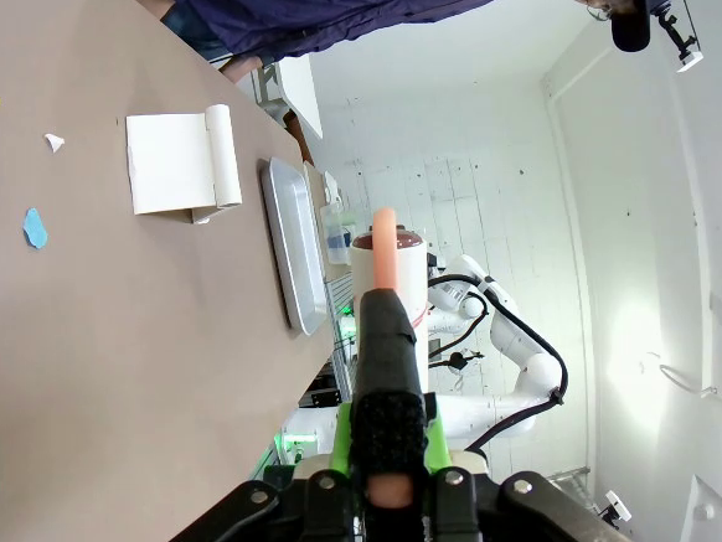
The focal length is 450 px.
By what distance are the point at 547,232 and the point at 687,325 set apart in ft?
5.643

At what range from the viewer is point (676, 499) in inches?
84.61

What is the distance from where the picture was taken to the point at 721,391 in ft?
5.823

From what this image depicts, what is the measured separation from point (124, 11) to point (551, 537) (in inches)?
21.62

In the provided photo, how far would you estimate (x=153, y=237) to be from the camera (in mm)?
426

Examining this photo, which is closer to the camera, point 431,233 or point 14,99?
point 14,99

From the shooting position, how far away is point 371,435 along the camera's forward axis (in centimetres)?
10.7

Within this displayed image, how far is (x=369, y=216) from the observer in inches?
153.80

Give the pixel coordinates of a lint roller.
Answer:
(387,269)

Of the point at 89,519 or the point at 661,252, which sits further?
the point at 661,252

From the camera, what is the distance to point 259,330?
2.267ft

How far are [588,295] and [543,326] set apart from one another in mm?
487

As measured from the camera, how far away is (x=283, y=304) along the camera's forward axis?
2.758ft

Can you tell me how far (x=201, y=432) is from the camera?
0.445 m

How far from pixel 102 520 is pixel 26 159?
10.60 inches

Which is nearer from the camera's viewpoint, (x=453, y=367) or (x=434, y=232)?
(x=453, y=367)

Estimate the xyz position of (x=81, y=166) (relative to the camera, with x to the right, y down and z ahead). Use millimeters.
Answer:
(-231, -88, 317)

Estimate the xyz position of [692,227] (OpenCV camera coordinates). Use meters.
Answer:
(1.771, -0.243, 1.945)
